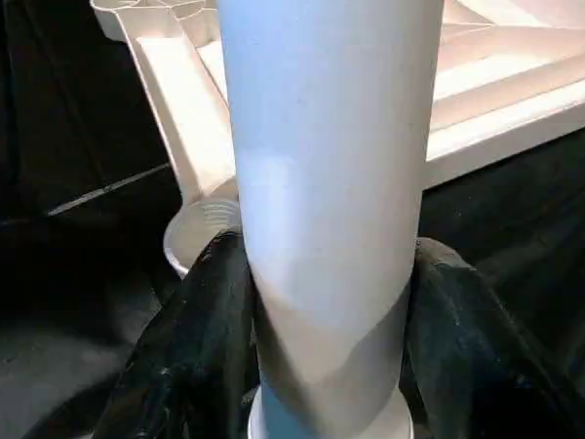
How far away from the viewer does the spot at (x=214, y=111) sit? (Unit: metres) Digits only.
0.333
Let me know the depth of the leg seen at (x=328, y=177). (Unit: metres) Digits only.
0.072
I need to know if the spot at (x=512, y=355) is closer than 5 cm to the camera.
no
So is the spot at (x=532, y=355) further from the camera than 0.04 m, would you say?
yes
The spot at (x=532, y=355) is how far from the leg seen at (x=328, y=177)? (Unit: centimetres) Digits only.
4.5
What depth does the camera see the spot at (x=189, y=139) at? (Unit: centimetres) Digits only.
31.5
